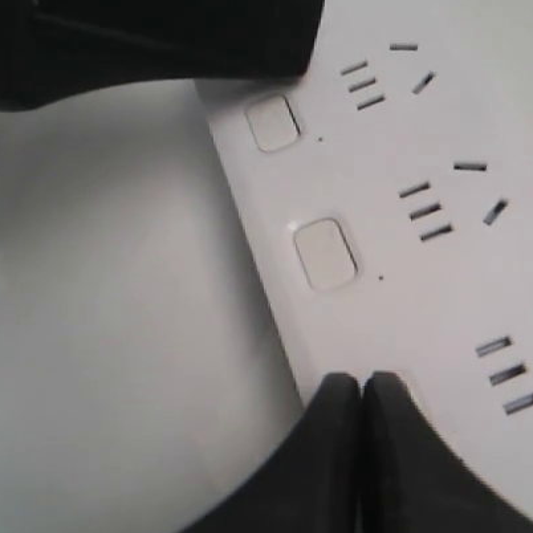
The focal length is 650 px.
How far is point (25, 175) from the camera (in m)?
0.177
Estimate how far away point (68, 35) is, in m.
0.116
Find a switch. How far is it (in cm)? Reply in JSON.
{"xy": [272, 123], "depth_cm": 15.5}
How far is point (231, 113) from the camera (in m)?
0.159
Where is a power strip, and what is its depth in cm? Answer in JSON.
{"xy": [416, 251], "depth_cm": 13.7}
